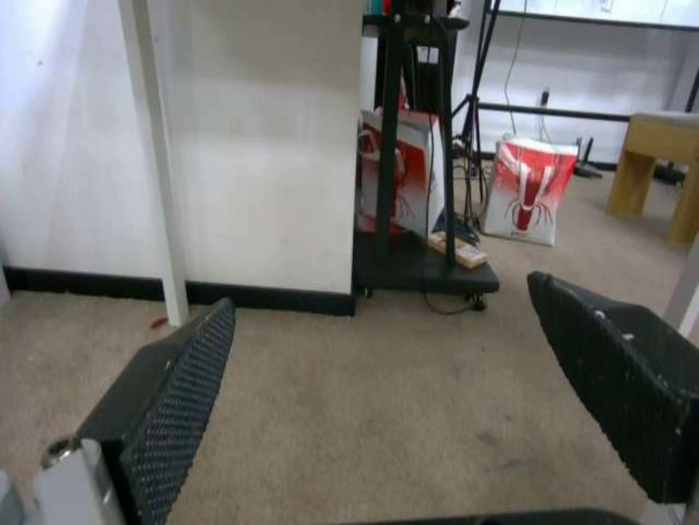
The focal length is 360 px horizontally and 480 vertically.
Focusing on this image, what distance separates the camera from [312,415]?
0.677m

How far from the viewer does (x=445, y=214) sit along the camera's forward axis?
3.251 feet

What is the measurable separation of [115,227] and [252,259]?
351 millimetres

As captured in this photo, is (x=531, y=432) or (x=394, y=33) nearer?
(x=531, y=432)

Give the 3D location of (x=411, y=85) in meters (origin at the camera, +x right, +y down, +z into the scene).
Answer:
(0.424, -0.967, 2.488)

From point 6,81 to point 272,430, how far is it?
0.837 m

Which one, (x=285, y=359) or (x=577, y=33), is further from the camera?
(x=577, y=33)

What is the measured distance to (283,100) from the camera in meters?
0.782

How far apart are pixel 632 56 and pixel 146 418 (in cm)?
354.8

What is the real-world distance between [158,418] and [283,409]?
2.104 feet

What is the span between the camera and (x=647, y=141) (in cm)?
169.4

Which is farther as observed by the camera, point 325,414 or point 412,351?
point 412,351

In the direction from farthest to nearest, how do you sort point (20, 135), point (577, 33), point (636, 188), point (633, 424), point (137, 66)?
point (577, 33), point (636, 188), point (20, 135), point (137, 66), point (633, 424)

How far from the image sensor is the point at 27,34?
0.749 meters

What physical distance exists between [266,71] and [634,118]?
6.189 ft

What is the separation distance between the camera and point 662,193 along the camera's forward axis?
7.731 feet

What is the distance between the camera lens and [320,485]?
56.6cm

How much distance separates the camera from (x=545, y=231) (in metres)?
1.427

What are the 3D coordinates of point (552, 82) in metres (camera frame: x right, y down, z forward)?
(1.532, -1.068, 2.688)

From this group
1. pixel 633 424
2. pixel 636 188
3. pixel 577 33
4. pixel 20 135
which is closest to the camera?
pixel 633 424

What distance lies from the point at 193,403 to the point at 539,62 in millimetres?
3173

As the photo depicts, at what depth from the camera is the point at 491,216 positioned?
146.7 cm

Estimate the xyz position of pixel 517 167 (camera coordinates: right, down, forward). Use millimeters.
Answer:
(647, -298, 1380)
